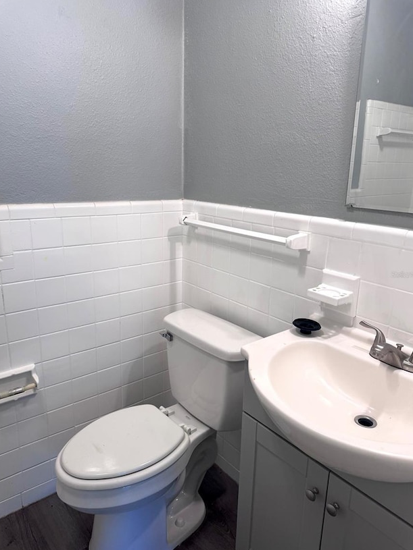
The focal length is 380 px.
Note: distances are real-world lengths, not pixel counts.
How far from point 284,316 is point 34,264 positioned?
931mm

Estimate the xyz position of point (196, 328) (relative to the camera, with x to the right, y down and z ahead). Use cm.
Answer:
(-4, 20, 145)

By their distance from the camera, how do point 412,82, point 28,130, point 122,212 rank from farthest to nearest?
1. point 122,212
2. point 28,130
3. point 412,82

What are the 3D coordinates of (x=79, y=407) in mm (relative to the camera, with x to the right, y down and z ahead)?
(-540, 565, 1639)

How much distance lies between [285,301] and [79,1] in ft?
4.19

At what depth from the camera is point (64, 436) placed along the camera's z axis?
162 centimetres

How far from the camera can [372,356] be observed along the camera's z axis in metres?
1.03

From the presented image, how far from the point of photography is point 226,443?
173 cm

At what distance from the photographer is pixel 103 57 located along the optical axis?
4.72ft

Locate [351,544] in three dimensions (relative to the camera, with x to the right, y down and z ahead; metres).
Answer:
(0.34, 0.63, 0.90)

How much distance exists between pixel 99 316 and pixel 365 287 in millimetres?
1054

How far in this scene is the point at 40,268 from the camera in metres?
1.43

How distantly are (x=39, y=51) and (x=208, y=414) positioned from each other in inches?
55.1

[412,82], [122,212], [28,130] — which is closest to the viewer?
[412,82]

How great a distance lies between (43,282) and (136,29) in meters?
1.04

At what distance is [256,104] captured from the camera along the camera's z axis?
1380mm

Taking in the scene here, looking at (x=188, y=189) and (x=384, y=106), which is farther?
(x=188, y=189)

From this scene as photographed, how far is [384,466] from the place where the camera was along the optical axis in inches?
27.4

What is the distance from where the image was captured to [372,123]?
1.09 meters

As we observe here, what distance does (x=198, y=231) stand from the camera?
1.71 meters

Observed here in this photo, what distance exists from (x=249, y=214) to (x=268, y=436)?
0.78 meters

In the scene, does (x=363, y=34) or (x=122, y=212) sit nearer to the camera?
(x=363, y=34)

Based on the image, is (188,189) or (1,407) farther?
(188,189)
